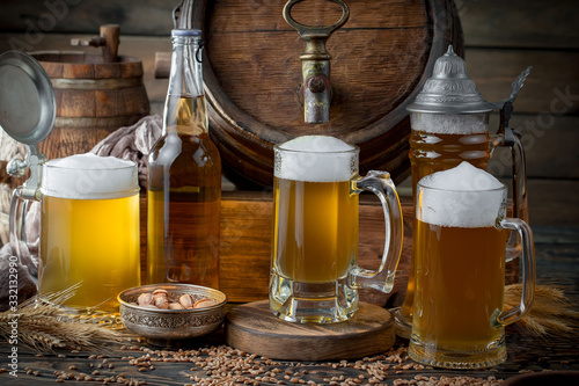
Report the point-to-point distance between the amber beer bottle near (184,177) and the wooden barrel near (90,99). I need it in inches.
9.9 inches.
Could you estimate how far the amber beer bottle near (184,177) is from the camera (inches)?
45.8 inches.
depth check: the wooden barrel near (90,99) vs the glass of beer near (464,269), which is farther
The wooden barrel.
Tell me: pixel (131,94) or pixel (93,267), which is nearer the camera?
Pixel (93,267).
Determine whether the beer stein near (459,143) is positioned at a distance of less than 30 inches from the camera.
No.
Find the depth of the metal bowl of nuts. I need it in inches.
41.5 inches.
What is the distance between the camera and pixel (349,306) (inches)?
43.9 inches.
